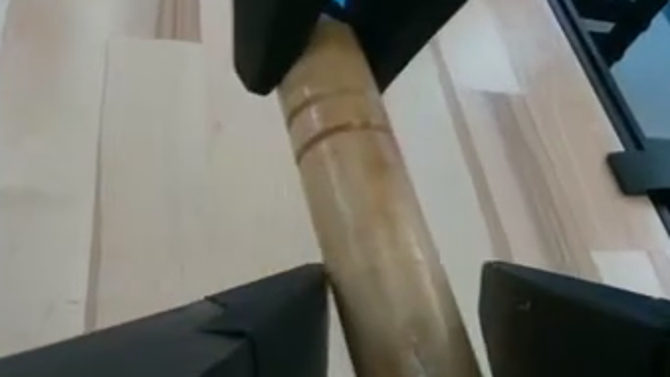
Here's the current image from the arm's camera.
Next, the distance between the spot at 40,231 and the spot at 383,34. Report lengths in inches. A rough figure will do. Approximately 7 in
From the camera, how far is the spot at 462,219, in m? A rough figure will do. Approximately 0.29 m
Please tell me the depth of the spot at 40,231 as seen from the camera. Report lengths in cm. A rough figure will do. Approximately 23 cm
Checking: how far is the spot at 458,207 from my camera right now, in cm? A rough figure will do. Approximately 30 cm
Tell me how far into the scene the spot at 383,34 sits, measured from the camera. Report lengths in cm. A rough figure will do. Approximately 11 cm
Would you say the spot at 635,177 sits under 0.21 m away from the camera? No
